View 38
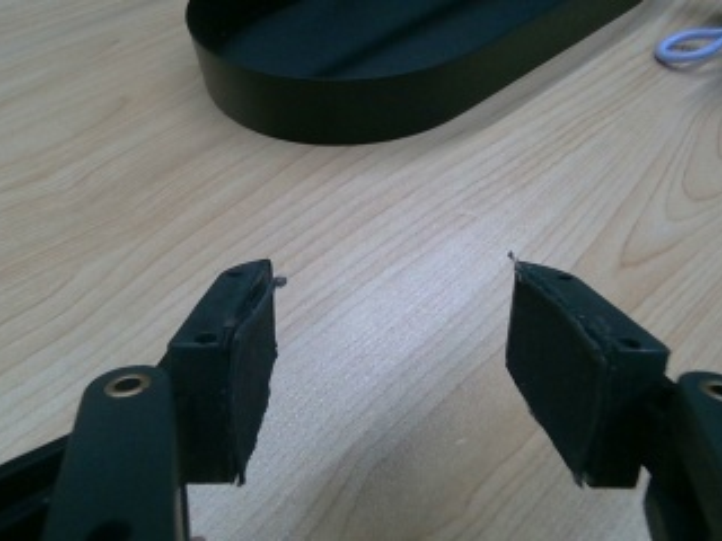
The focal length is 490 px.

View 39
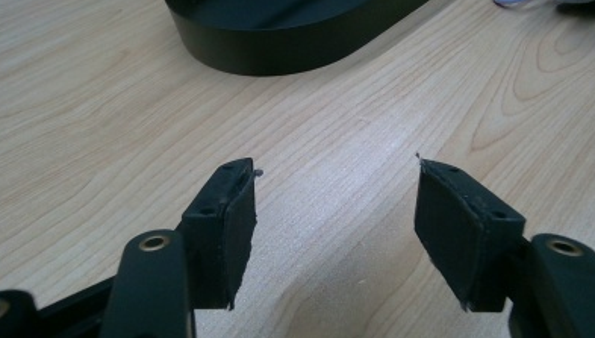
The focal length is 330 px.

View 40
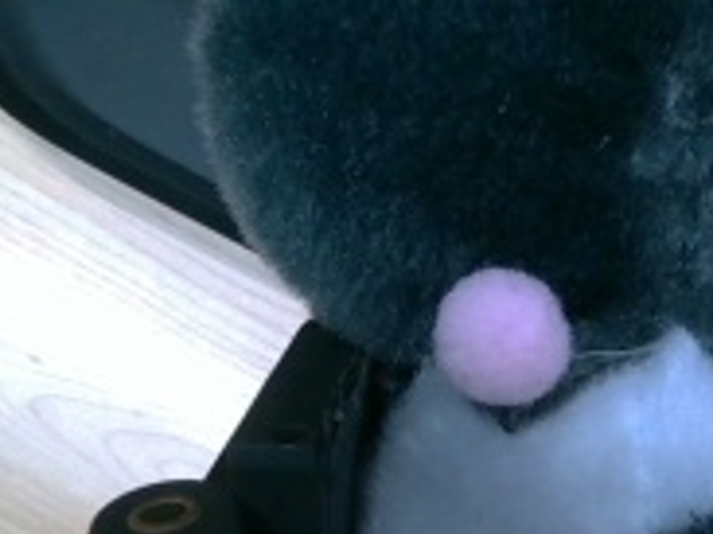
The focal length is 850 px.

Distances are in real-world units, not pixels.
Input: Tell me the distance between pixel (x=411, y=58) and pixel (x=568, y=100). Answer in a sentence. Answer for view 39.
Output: The actual distance between pixel (x=411, y=58) and pixel (x=568, y=100) is close to 8.5 centimeters.
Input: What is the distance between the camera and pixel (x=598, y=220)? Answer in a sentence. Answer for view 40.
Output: Looking through the camera, pixel (x=598, y=220) is about 6.0 centimeters away.
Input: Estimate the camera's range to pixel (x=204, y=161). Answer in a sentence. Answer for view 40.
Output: The z-distance from the camera to pixel (x=204, y=161) is 31.2 centimeters.
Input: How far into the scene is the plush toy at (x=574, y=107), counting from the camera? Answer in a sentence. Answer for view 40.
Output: The range from the camera to the plush toy at (x=574, y=107) is 5.9 centimeters.
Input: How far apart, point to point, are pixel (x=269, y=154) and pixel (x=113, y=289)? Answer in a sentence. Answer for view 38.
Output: The distance separating pixel (x=269, y=154) and pixel (x=113, y=289) is roughly 8.4 centimeters.
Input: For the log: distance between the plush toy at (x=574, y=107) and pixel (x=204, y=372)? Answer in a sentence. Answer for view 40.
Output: The distance separating the plush toy at (x=574, y=107) and pixel (x=204, y=372) is roughly 27.3 centimeters.
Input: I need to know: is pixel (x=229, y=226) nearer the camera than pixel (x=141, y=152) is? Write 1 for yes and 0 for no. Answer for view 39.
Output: 1
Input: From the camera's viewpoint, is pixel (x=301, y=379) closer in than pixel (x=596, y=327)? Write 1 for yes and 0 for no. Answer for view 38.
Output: 0
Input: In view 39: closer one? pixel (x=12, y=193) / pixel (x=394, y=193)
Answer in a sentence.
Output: Depth-wise, of pixel (x=12, y=193) and pixel (x=394, y=193), the nearer is pixel (x=394, y=193).
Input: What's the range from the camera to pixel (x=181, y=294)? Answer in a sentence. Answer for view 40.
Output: The depth of pixel (x=181, y=294) is 31.8 centimeters.
